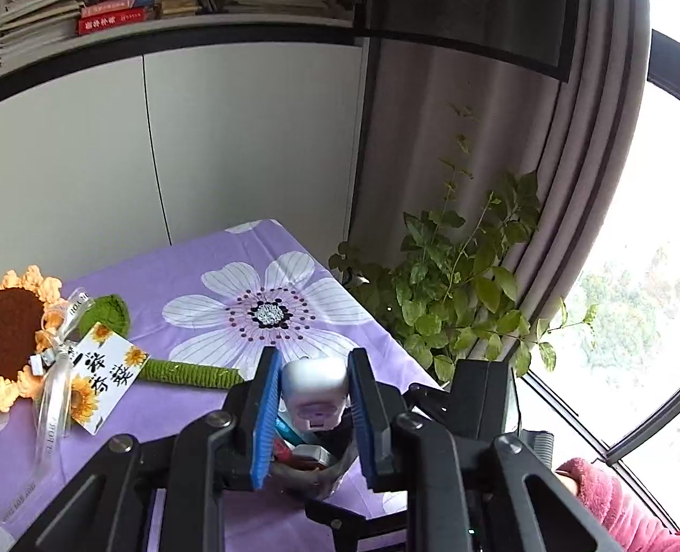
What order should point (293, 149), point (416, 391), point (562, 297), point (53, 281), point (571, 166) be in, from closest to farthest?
point (416, 391) < point (53, 281) < point (571, 166) < point (562, 297) < point (293, 149)

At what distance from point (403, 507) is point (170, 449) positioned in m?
0.253

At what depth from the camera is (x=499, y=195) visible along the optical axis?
1.992 feet

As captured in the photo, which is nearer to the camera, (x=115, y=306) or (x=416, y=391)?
(x=416, y=391)

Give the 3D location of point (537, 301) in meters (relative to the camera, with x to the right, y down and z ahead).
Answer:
(0.439, 0.055, 0.633)

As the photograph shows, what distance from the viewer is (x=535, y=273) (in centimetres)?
63.4

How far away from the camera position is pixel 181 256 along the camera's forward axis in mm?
463

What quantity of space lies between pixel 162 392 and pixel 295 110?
2.136ft

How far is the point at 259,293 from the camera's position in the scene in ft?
1.386

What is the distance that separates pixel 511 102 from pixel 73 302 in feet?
2.649

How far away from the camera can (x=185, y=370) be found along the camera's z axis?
293 mm

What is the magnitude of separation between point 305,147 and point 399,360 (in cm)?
60.5

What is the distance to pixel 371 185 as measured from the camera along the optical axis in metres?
0.953

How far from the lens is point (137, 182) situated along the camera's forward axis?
557mm

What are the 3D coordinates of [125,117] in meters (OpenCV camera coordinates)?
(-0.394, -0.298, 0.464)

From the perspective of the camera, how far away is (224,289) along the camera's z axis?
1.374 feet

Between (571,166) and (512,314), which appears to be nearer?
(571,166)
